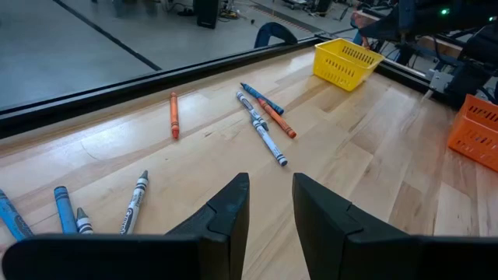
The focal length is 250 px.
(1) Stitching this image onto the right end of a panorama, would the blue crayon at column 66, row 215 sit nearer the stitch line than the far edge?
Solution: yes
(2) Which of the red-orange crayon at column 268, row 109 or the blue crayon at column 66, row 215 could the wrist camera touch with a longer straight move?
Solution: the red-orange crayon
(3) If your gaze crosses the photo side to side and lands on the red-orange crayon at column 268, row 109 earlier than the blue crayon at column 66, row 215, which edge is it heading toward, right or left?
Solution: left
